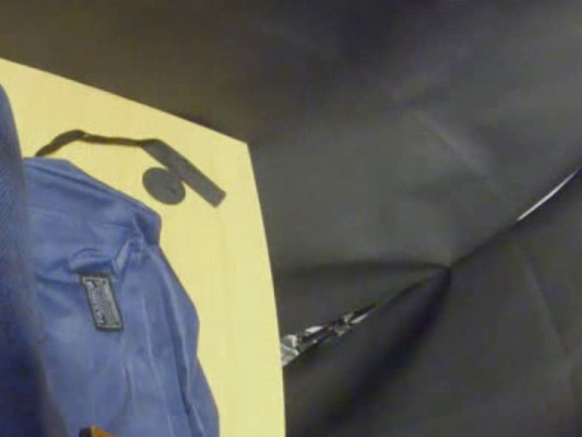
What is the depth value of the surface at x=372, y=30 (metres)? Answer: 0.551 metres
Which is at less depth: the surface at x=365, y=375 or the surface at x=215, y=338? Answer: the surface at x=215, y=338
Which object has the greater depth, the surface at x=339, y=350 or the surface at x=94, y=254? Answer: the surface at x=339, y=350
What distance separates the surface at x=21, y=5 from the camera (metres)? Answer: 0.459 metres
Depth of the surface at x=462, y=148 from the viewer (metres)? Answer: 0.701 metres
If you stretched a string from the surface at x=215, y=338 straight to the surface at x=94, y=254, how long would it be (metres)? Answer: 0.166 metres
